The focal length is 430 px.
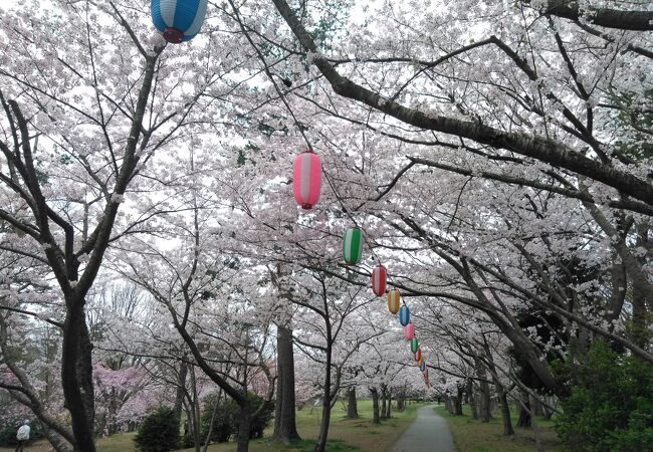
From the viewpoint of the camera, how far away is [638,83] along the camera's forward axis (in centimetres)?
683

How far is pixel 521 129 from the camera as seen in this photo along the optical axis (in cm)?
648

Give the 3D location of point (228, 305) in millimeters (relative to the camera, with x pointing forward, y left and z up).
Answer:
(12172, 2756, -2248)

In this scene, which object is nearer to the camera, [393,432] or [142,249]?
[142,249]

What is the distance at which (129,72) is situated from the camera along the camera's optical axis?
5.29 metres

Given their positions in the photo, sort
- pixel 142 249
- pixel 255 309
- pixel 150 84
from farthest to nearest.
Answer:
1. pixel 255 309
2. pixel 142 249
3. pixel 150 84

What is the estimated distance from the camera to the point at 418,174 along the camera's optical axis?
26.0ft

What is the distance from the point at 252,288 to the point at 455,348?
11695 mm

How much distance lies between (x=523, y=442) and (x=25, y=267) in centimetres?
1712

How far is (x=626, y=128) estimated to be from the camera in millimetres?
7207

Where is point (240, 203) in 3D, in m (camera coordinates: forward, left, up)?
(7.91, 1.57, 0.41)

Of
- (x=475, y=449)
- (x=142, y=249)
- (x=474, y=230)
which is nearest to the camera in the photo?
(x=474, y=230)

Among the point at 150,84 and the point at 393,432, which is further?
the point at 393,432

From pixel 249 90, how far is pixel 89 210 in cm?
419

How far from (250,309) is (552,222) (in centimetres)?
754

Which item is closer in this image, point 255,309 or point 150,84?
point 150,84

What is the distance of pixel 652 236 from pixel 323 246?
724cm

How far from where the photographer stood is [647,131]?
5691 millimetres

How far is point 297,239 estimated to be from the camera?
7.94m

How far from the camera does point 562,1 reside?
3922 mm

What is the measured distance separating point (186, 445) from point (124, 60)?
15.9 metres

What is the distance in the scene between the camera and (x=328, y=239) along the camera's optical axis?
27.3 ft

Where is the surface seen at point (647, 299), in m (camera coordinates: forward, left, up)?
(7.20, -5.34, -1.23)
